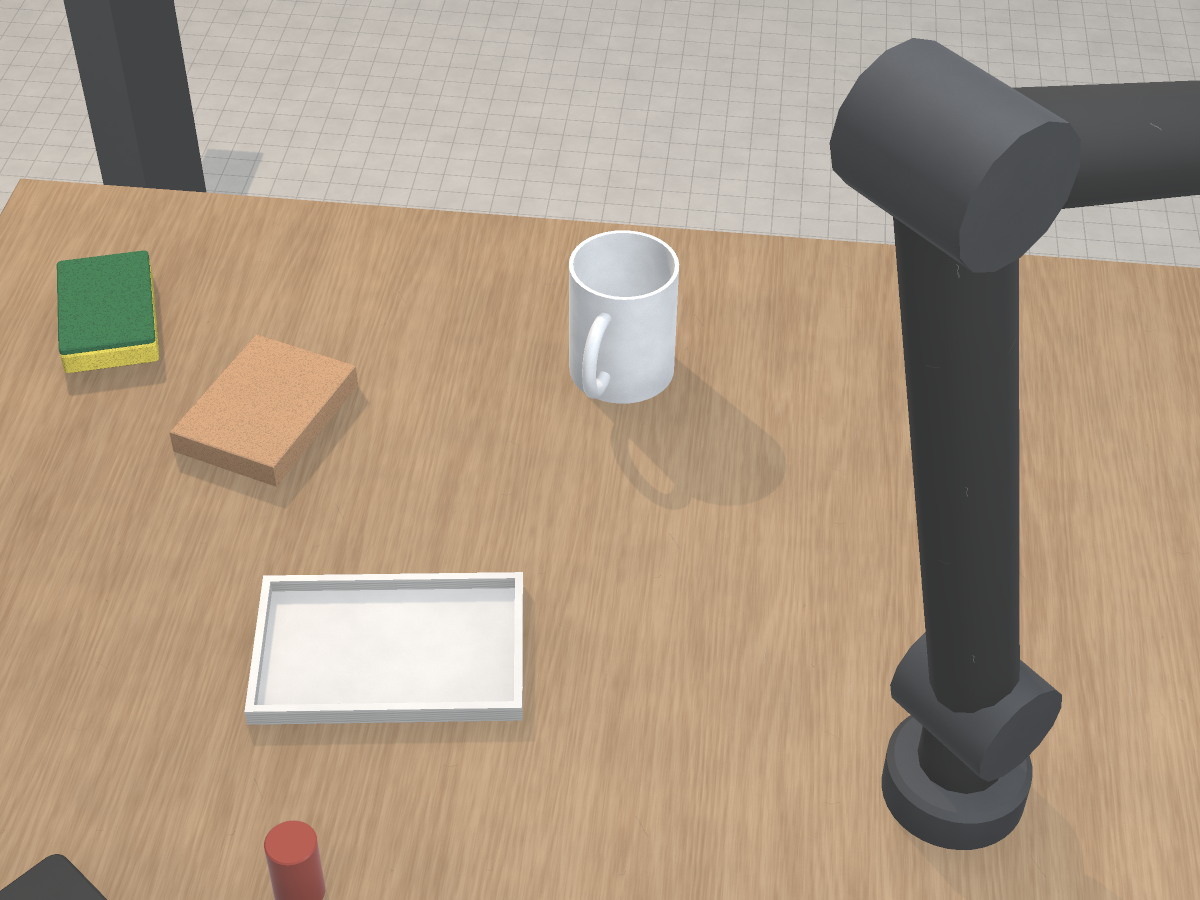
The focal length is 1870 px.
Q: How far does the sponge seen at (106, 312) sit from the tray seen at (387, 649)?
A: Approx. 0.38 m.
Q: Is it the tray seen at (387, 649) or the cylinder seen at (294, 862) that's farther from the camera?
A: The tray.
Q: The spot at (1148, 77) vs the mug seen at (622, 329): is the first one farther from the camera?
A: Yes.
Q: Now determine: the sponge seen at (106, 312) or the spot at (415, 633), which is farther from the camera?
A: The sponge seen at (106, 312).
